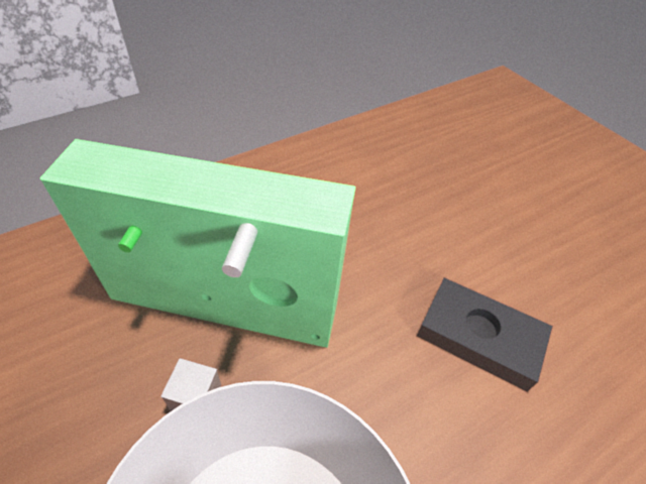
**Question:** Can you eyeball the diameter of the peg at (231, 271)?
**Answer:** 1 cm

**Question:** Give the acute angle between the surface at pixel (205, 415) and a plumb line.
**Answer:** 12°

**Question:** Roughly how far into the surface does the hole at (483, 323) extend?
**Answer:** 1 cm

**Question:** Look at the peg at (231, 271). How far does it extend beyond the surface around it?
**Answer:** 3 cm

